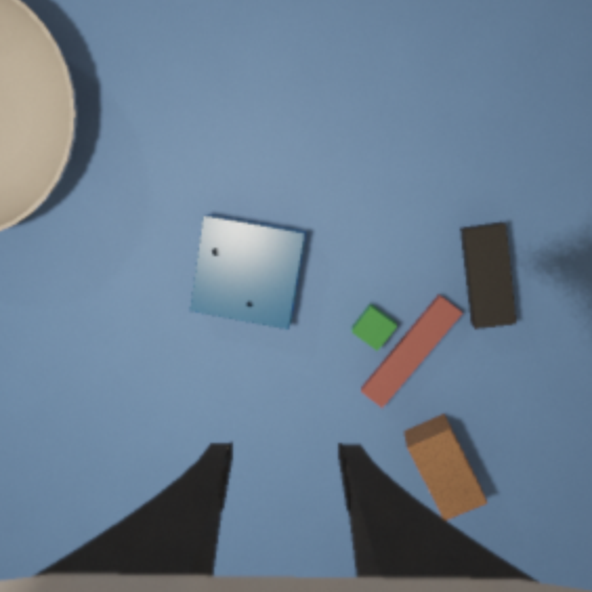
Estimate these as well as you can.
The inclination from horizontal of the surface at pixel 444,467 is 0°.
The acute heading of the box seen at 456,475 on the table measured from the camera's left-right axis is 63°.
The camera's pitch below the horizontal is 79°.
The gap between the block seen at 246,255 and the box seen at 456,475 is 129 mm.
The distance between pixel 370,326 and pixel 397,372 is 45 mm.
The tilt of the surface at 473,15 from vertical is 90°.
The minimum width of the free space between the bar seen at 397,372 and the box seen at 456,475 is 29 mm.
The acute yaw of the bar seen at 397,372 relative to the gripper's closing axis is 53°.
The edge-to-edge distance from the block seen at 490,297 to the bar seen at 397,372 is 7 mm.
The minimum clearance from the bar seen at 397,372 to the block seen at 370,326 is 12 mm.
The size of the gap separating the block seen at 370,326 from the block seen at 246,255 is 49 mm.
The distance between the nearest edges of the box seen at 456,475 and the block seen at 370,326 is 74 mm.
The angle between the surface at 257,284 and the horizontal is 0°.
